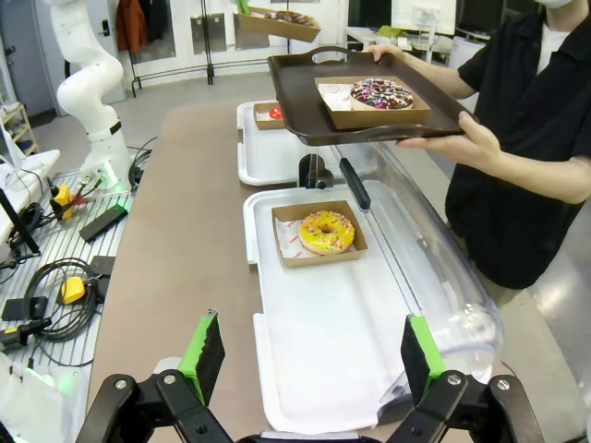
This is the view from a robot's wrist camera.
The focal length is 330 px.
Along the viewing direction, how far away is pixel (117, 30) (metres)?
Depth: 3.223 metres.
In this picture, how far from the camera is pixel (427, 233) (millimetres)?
The camera is 353 millimetres from pixel (427, 233).
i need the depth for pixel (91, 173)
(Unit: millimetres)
It's about 915 millimetres away.
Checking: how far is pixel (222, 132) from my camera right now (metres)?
Roughly 0.917 metres.
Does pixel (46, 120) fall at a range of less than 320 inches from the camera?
yes
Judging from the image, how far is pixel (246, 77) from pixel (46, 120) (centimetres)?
Roughly 286.2 centimetres in a straight line.
